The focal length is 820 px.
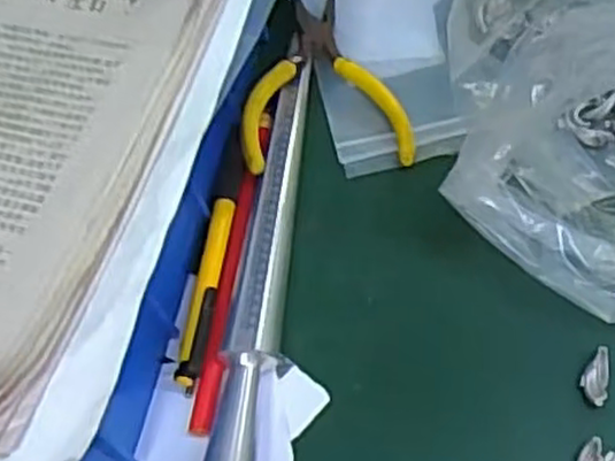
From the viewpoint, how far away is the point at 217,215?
37.5cm

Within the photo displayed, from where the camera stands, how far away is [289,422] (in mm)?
334

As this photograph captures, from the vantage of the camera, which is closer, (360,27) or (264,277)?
(264,277)

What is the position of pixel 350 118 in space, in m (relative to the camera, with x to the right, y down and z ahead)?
(0.021, -0.054, 0.404)

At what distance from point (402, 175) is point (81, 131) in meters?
0.152

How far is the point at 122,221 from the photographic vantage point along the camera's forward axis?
27.5 centimetres

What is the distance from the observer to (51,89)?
0.307m

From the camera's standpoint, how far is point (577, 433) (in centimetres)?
30.8

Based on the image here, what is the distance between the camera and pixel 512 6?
0.418 m

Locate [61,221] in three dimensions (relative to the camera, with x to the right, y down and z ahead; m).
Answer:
(-0.077, -0.003, 0.276)

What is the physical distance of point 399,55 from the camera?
427 millimetres

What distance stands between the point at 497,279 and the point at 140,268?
0.159m

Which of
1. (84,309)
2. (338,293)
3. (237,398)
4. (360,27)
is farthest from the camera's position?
(360,27)

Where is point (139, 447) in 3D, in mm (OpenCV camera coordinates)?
(-66, 87, 338)

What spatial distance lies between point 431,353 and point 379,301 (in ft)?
0.107

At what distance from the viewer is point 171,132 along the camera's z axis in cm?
29.2

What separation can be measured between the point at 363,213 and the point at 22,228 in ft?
0.507

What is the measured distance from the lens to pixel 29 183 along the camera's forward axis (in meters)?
0.286

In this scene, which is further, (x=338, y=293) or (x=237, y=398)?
(x=338, y=293)

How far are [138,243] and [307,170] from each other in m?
0.136

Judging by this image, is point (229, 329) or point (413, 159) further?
point (413, 159)

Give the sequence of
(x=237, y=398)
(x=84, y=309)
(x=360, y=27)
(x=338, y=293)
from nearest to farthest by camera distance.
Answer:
(x=84, y=309) < (x=237, y=398) < (x=338, y=293) < (x=360, y=27)

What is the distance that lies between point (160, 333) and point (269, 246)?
5.7cm
